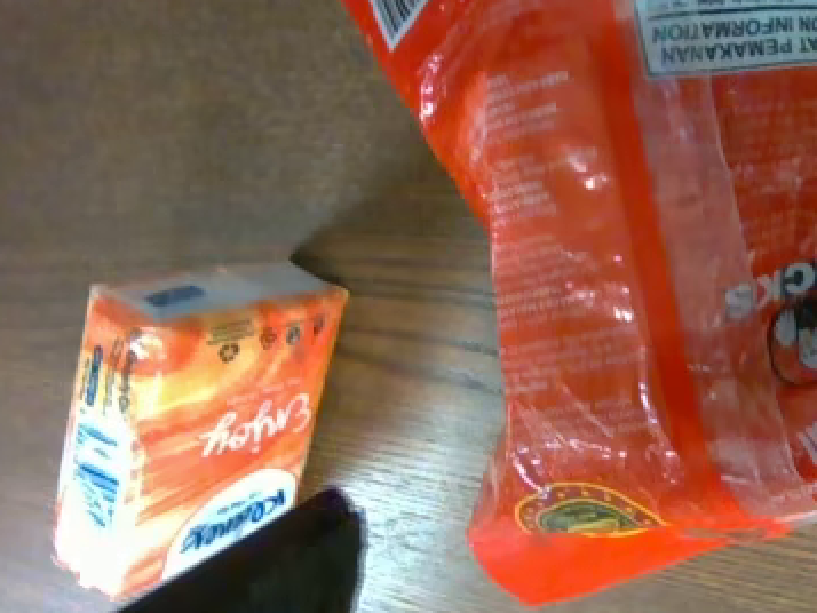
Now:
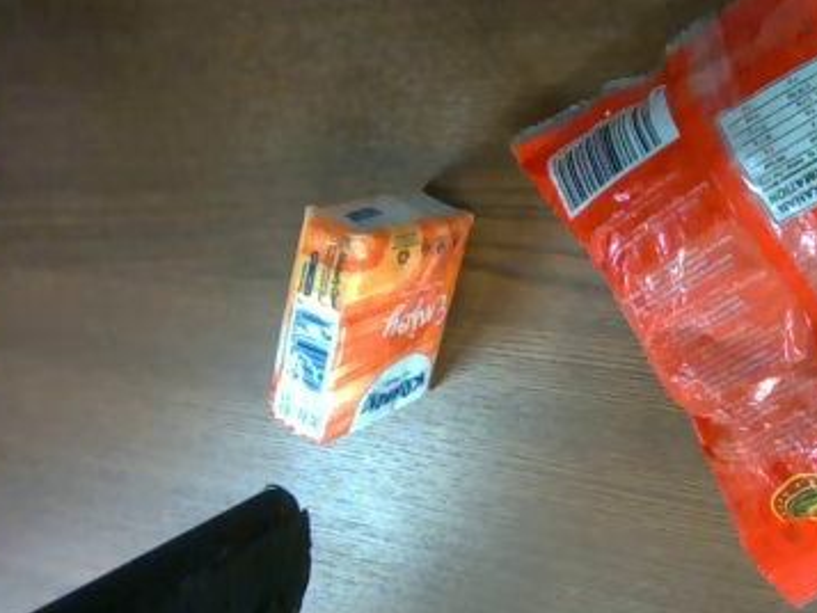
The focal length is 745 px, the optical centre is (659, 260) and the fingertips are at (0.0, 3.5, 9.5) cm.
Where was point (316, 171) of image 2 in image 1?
[170, 230]
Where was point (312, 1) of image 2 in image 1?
[165, 21]
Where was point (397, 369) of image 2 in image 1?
[236, 491]
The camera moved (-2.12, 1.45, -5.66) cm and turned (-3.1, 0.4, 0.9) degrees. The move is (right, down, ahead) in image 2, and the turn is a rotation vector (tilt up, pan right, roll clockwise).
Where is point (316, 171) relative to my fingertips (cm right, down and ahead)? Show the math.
Same point in image 1: (170, 230)
Lens distortion: small
Without the rotation = (170, 230) rotated by (3.1, -0.4, -0.9) degrees = (160, 197)
Disparity in x = 160 − 316 = -156 px
Pixels from centre = 160 − 659 = -499 px
Depth = (focal length × move right − pixels from centre × move ahead) / disparity = (745 × (-2.12) − (-499) × (-5.66)) / (-156) = (-1579.4 − 2824.34) / (-156) = -4403.74 / (-156) = 28.2 cm
Right of the camera = (x − centre x) × depth / focal length = (316 − 659) × 28.2 / 745 = -13.0 cm
Down from the camera = (y − centre y) × depth / focal length = (171 − 260) × 28.2 / 745 = -3.4 cm
From the fingertips = (right, down, depth) − fingertips = (-13.0, -3.4, 28.2) − (0.0, 3.5, 9.5) = (-13.0, -6.9, 18.7) cm
Is that point where the fingertips would close? no
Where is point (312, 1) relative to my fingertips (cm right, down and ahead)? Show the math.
Same point in image 1: (165, 21)
Lens distortion: small
Without the rotation = (165, 21) rotated by (3.1, -0.4, -0.9) degrees = (144, -17)
Disparity in x = 144 − 312 = -168 px
Pixels from centre = 144 − 659 = -515 px
Depth = (focal length × move right − pixels from centre × move ahead) / disparity = (745 × (-2.12) − (-515) × (-5.66)) / (-168) = (-1579.4 − 2914.9) / (-168) = -4494.3 / (-168) = 26.8 cm
Right of the camera ≈ -12.6 cm
Down from the camera ≈ -9.4 cm
From the fingertips = (right, down, depth) − fingertips = (-12.6, -9.4, 26.8) − (0.0, 3.5, 9.5) = (-12.6, -12.9, 17.3) cm
Is that point where the fingertips would close? no
